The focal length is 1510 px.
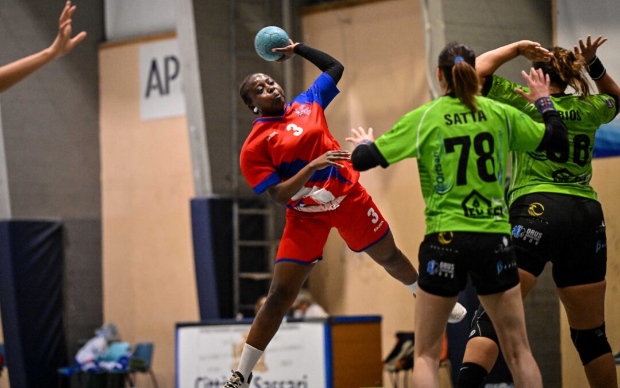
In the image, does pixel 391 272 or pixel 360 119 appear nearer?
pixel 391 272

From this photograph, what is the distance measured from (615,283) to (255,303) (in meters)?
10.7

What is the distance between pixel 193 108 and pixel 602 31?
8733mm

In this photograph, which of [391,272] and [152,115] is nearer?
[391,272]

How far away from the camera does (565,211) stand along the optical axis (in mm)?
8767

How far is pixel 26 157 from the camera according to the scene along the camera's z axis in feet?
80.3

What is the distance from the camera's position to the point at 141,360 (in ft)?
73.6

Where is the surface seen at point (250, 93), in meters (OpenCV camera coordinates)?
(-0.38, -0.64, 9.70)

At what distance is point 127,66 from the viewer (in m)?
26.5

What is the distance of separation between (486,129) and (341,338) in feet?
31.5

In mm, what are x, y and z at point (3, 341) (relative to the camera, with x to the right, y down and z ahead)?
(-4726, 2268, 23358)

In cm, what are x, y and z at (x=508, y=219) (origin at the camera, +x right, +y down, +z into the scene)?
(104, 14, 793)

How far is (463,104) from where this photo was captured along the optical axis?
7.32 m

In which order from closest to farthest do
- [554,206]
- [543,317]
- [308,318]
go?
[554,206], [543,317], [308,318]

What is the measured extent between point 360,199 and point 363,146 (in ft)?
7.36

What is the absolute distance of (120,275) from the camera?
26585 mm

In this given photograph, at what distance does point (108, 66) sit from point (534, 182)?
61.6ft

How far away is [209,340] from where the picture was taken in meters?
17.8

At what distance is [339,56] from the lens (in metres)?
22.5

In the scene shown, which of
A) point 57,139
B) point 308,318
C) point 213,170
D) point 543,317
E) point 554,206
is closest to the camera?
point 554,206

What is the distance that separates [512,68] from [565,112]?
5125 millimetres

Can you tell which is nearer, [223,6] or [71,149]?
[223,6]

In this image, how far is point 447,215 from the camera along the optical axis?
24.0 ft
